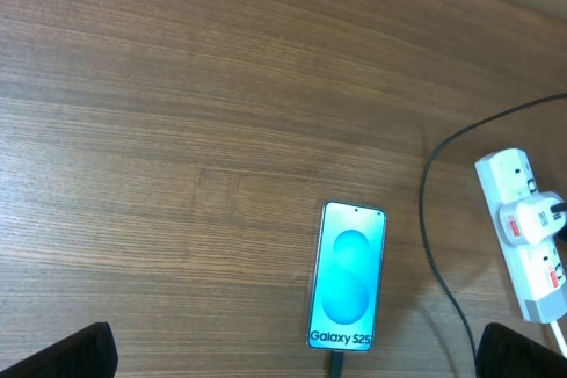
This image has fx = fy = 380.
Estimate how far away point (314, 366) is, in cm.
37.0
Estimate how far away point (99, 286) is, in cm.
32.0
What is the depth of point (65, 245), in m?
0.315
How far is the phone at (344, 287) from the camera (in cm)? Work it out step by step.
Real size ~ 14.5 cm
Edge pixels: (338, 349), (354, 205)
Apparent size = sqrt((354 - 338)**2 + (349 - 205)**2) = 145 px
Depth = focal length * real size / apparent size = 380 * 14.5 / 145 = 38.0 cm
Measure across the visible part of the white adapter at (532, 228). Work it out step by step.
Real size ~ 20.6 cm
Edge pixels: (508, 150), (560, 317)
Apparent size = sqrt((560 - 508)**2 + (317 - 150)**2) = 175 px
